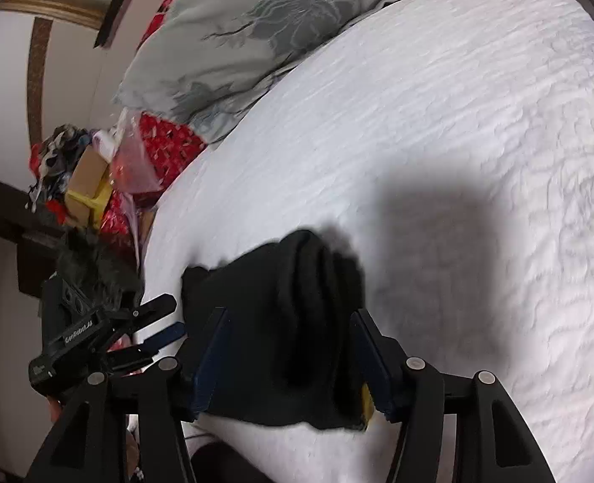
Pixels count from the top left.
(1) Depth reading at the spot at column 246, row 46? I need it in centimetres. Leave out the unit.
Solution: 31.7
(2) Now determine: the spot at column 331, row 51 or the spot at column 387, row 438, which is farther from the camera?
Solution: spot at column 331, row 51
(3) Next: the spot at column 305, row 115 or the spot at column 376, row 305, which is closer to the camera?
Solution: spot at column 376, row 305
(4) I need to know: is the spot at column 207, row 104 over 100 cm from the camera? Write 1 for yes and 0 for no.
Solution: 0
